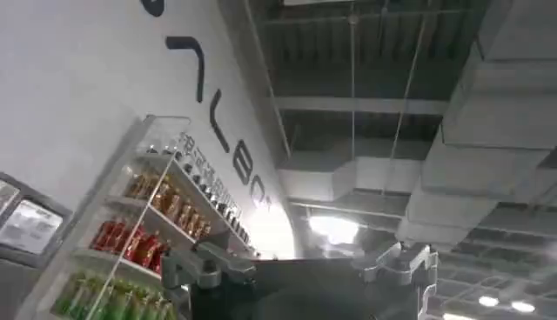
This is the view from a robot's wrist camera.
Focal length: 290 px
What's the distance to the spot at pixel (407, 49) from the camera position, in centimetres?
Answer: 369.3 centimetres.
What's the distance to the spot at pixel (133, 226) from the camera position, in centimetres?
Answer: 170.3 centimetres.
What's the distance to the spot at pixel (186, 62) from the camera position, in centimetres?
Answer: 258.4 centimetres.
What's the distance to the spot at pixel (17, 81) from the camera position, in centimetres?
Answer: 136.3 centimetres.
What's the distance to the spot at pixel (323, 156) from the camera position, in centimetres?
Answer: 517.5 centimetres.
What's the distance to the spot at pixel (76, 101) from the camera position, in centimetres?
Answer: 163.7 centimetres.
